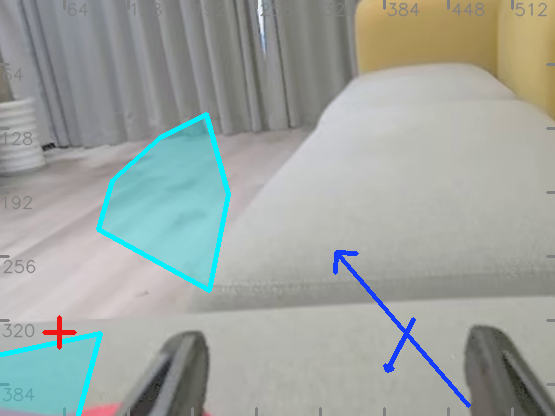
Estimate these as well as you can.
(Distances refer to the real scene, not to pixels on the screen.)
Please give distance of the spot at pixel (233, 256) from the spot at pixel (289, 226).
0.077 m
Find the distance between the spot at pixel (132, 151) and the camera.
3.693 m
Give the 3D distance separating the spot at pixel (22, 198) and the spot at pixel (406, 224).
2.503 m
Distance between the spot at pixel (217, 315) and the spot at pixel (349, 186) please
0.393 m
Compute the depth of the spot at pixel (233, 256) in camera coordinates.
0.710 m
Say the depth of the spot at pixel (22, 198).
2.866 m
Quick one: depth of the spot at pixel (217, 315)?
0.499 m
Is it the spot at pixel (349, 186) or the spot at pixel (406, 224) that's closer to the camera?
The spot at pixel (406, 224)
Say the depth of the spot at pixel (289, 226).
0.744 m
